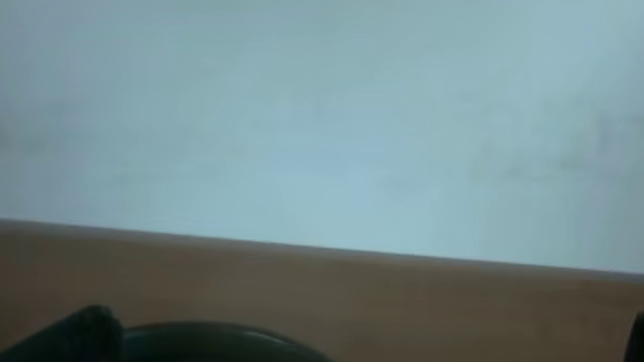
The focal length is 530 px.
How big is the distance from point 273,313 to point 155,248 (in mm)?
238

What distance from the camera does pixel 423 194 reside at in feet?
2.133

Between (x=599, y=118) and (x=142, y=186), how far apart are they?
587mm

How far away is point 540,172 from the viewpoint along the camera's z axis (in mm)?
605

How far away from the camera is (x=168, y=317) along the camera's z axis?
1.892ft

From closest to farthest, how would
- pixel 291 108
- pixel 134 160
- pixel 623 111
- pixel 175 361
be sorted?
1. pixel 175 361
2. pixel 623 111
3. pixel 291 108
4. pixel 134 160

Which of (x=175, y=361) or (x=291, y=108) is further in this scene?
(x=291, y=108)

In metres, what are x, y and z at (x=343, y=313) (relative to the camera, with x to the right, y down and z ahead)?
(0.024, 0.138, 0.567)

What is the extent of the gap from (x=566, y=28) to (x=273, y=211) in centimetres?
42.1

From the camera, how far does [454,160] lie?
0.626 meters

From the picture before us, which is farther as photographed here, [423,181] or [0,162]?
[0,162]

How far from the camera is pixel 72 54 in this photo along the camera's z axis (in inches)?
27.77

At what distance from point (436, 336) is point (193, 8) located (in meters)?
0.467

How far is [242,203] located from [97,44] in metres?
0.275

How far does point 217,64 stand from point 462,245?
1.244 feet

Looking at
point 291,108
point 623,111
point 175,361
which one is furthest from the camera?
point 291,108

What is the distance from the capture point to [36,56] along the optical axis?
2.360ft

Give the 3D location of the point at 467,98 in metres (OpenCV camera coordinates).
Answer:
(0.170, -0.096, 0.599)

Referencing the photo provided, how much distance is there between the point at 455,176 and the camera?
2.075 feet

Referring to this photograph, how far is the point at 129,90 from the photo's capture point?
0.701 m

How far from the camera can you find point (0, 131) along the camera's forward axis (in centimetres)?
77.1

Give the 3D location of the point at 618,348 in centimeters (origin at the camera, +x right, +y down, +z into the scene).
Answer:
(28.4, 16.0, 49.2)
